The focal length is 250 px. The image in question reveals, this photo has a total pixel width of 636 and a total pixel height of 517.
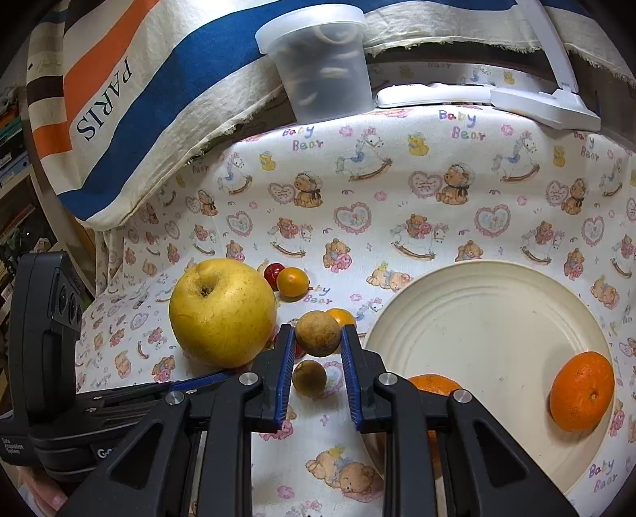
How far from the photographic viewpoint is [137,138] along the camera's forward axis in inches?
7.84

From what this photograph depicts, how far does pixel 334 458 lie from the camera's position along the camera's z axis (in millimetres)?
112

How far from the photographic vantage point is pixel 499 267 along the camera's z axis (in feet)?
0.552

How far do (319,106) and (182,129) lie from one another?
0.433 feet

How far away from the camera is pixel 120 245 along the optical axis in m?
0.385

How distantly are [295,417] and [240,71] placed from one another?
0.961 ft

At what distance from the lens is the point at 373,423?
0.212ft

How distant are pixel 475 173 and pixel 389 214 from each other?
0.288 feet

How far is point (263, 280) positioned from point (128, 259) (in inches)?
14.97

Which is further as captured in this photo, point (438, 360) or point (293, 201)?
point (293, 201)

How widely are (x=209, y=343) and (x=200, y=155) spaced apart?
187 millimetres

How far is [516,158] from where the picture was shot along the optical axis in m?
0.138

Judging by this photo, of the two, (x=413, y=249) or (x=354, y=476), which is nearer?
(x=354, y=476)

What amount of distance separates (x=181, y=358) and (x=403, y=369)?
20.0cm

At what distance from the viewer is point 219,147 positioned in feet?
0.750

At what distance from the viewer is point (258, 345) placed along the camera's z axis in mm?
168

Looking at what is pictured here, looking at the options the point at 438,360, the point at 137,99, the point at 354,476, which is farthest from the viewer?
the point at 137,99

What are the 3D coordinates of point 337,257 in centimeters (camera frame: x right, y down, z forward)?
(1.9, -0.1, 25.1)

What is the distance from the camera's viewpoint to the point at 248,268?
0.179 m

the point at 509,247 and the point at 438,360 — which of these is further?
the point at 509,247

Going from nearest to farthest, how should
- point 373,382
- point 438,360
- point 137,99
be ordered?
point 373,382 → point 438,360 → point 137,99

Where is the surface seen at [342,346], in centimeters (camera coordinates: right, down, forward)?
(1.1, 4.0, 10.8)

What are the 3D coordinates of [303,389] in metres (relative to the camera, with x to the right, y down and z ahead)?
(-0.009, 0.085, 0.145)
